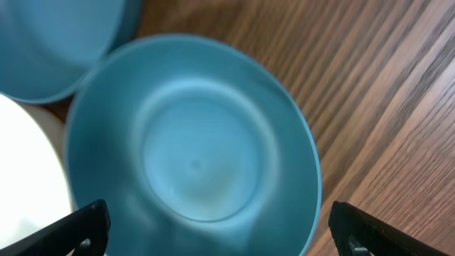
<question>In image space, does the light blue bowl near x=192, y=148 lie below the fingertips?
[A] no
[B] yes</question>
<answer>A</answer>
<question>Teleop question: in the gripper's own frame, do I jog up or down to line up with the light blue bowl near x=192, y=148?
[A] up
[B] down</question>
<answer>B</answer>
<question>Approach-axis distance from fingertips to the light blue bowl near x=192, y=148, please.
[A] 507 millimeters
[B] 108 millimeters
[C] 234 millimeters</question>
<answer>B</answer>
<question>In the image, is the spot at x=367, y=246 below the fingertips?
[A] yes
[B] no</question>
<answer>A</answer>
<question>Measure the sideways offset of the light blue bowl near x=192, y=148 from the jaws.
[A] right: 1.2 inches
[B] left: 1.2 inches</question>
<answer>B</answer>
